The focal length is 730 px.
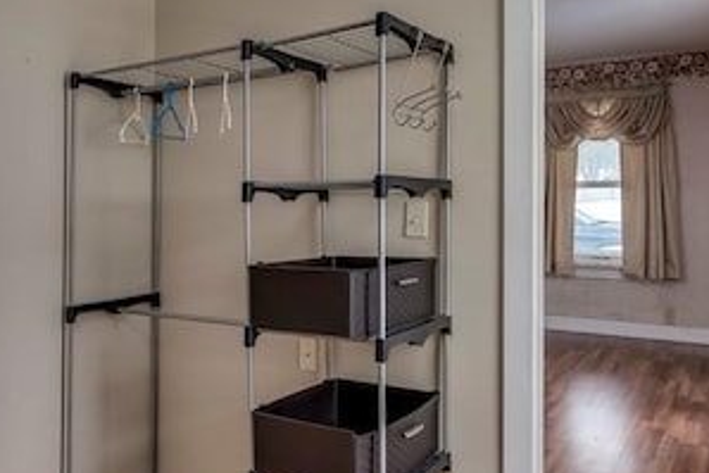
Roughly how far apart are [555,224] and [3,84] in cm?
591

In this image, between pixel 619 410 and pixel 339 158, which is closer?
pixel 339 158

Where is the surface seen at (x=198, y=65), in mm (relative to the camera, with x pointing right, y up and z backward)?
(-608, 668, -2768)

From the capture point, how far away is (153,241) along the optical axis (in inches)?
113

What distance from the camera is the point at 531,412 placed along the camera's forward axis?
7.41 ft

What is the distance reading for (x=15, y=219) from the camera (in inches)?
89.3

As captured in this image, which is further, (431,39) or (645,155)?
(645,155)

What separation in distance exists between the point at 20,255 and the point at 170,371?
856 mm

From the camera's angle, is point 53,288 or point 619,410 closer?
point 53,288

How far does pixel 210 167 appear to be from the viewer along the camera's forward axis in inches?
108

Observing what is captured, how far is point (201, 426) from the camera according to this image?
111 inches

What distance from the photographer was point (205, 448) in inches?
111

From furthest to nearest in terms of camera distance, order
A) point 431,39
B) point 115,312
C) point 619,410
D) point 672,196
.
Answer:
point 672,196, point 619,410, point 115,312, point 431,39

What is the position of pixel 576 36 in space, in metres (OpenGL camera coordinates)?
(1.57, 1.48, -5.82)

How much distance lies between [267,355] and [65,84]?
1.22 metres

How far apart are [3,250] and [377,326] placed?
123 centimetres

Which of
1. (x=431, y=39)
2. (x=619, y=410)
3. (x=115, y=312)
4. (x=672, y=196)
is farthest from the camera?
(x=672, y=196)

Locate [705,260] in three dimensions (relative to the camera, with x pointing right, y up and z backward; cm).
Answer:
(283, -18, -688)

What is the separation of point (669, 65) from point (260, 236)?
528cm

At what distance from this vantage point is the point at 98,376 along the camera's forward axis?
2.65 metres

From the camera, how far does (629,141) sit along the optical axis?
700cm

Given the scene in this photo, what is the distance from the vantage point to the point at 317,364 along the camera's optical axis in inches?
101

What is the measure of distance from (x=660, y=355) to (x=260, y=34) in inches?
196
